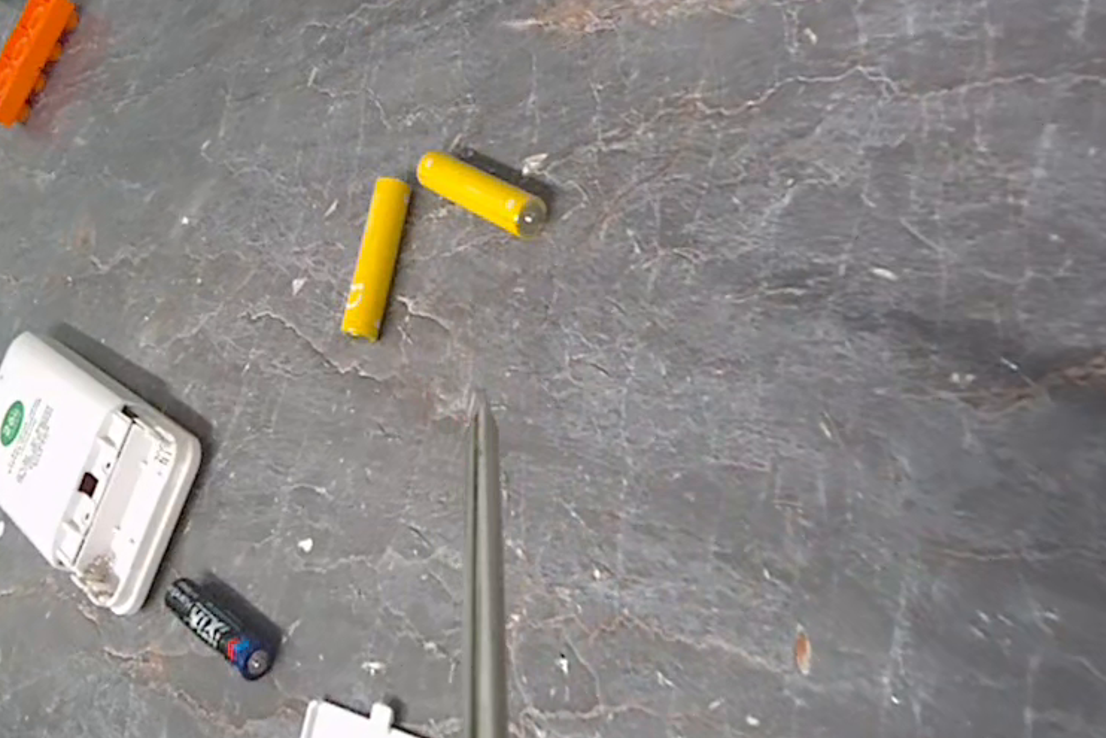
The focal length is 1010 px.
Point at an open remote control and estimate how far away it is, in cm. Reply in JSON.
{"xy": [78, 467], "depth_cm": 31.9}
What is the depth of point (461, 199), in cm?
26.2
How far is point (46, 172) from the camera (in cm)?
45.0
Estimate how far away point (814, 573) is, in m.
0.18
